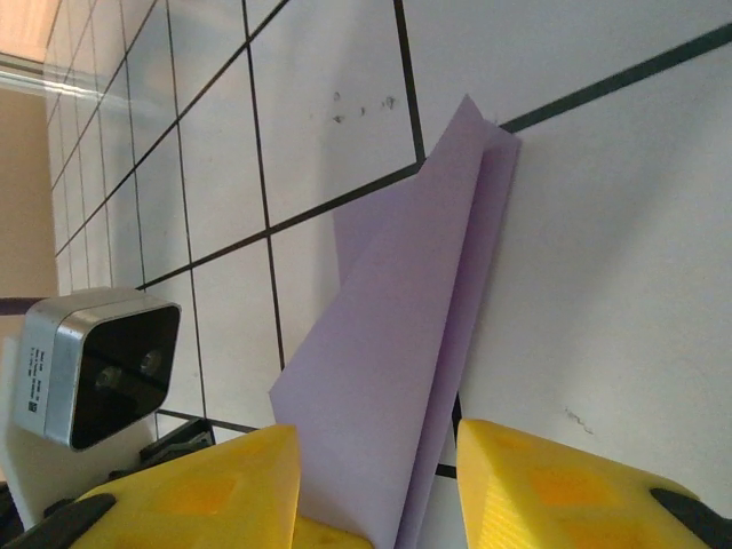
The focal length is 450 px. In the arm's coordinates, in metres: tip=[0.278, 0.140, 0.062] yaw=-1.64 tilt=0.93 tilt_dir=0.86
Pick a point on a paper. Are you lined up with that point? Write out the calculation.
Paper: pixel (428, 216)
Spot straight below the gripper: (512, 401)
Gap right in the picture ≈ -0.016 m
Gap up in the picture ≈ 0.054 m
Picture right, in the arm's axes = (cos(yaw), sin(yaw)) = (cos(-1.64), sin(-1.64)) = (-0.069, -0.998)
Picture up, in the arm's axes = (-sin(yaw), cos(yaw)) = (0.998, -0.069)
Move = gap right · picture right + gap up · picture up = -0.016 · (-0.069, -0.998) + 0.054 · (0.998, -0.069) = (0.055, 0.012) m
New position = tip + move = (0.278, 0.140) + (0.055, 0.012) = (0.333, 0.152) m
Length of the move = √(0.055² + 0.012²) = 0.056 m
Lined up (within 0.02 m)? 0.056 ≥ 0.02, so no
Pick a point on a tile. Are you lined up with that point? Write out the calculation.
Tile: pixel (326, 56)
Spot straight below the gripper: (512, 401)
Gap right in the picture ≈ -0.074 m
Gap up in the picture ≈ 0.130 m
Picture right, in the arm's axes = (cos(yaw), sin(yaw)) = (cos(-1.64), sin(-1.64)) = (-0.069, -0.998)
Picture up, in the arm's axes = (-sin(yaw), cos(yaw)) = (0.998, -0.069)
Move = gap right · picture right + gap up · picture up = -0.074 · (-0.069, -0.998) + 0.130 · (0.998, -0.069) = (0.135, 0.065) m
New position = tip + move = (0.278, 0.140) + (0.135, 0.065) = (0.413, 0.205) m
Length of the move = √(0.135² + 0.065²) = 0.150 m
Lined up (within 0.02 m)? 0.150 ≥ 0.02, so no
